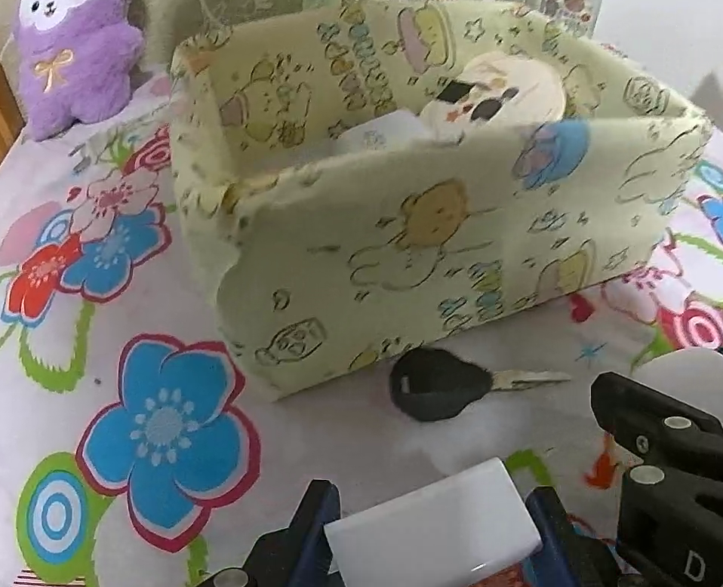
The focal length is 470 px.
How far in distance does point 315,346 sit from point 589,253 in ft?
0.379

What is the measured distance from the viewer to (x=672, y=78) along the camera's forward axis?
597 mm

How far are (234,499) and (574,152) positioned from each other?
0.164 m

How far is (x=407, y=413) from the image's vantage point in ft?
0.561

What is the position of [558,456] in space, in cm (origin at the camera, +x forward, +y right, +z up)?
(15.6, 7.4, -6.1)

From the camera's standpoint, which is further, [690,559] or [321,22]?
[321,22]

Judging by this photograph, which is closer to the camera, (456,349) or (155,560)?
(155,560)

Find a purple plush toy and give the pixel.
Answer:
[75, 22]

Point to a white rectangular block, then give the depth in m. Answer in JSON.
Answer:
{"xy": [432, 549], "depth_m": 0.088}

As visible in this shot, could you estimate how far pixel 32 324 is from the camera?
0.215 meters

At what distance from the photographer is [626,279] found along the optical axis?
21.4 cm

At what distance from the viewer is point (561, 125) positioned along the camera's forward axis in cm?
12.1

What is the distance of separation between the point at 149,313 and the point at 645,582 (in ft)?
0.729

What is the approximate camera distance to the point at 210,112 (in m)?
0.192

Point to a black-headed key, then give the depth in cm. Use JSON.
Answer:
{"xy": [441, 383], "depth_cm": 17.5}

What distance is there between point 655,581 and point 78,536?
0.644 ft

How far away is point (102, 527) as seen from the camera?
14.7cm

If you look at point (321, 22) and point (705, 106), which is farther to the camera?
point (705, 106)

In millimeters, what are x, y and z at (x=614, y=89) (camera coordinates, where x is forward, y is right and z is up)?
(184, 115, 104)

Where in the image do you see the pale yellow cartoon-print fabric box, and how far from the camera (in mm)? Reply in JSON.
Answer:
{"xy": [423, 238], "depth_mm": 130}

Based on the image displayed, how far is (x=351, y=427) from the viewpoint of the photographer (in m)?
0.170
